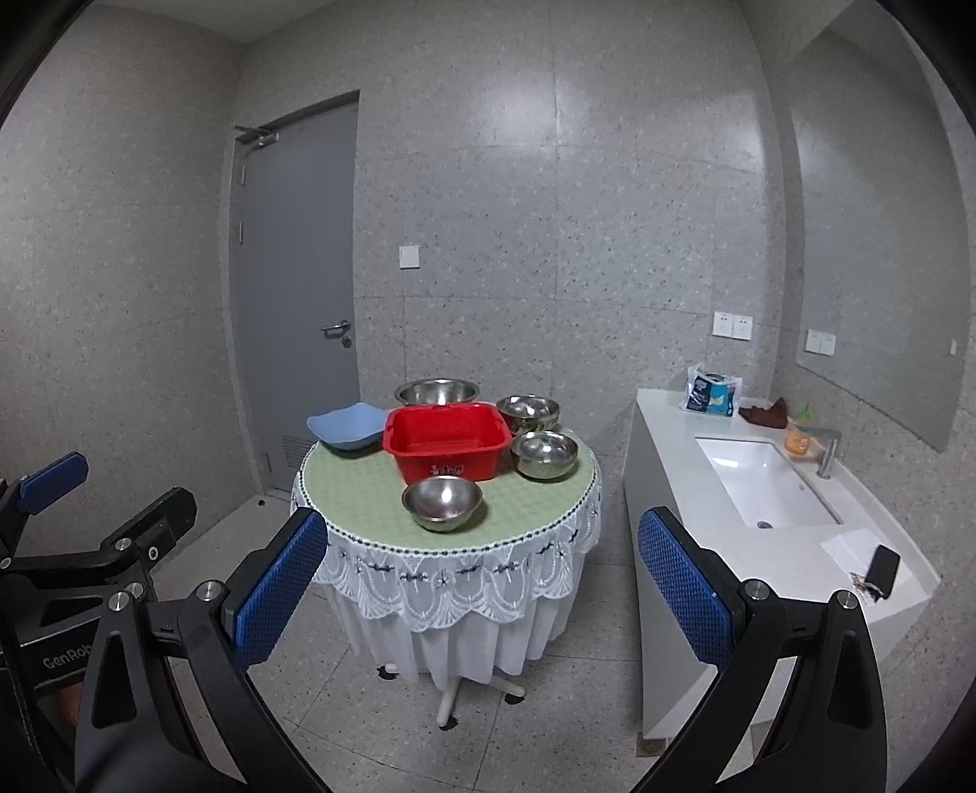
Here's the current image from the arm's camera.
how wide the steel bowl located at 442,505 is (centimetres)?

11.0 cm

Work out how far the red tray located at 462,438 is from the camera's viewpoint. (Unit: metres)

0.785 m

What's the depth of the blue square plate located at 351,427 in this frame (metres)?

0.792 m

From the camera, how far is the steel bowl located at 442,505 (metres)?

0.520 m

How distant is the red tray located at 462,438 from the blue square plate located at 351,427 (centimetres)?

24.7 cm

